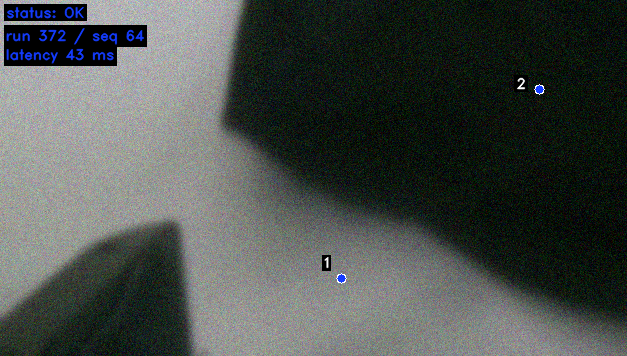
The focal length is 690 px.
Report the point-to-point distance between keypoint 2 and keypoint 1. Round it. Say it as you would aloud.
six centimetres
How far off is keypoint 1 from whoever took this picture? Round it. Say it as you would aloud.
fifteen centimetres
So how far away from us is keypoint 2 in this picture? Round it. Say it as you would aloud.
sixteen centimetres
